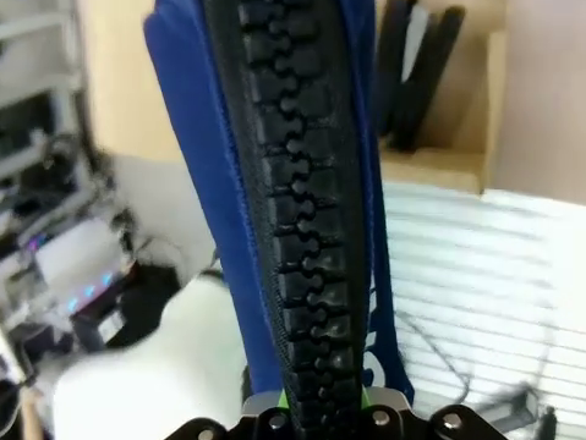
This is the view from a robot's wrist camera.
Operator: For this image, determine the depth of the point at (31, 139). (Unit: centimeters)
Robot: 178.3 centimeters
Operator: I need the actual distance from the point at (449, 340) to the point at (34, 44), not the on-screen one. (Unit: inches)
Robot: 86.3 inches
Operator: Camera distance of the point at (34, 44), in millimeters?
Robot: 1819 millimeters
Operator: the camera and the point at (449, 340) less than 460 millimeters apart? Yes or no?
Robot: No
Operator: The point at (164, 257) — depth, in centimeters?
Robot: 208.9 centimeters
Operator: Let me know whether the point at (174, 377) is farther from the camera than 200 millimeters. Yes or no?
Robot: Yes
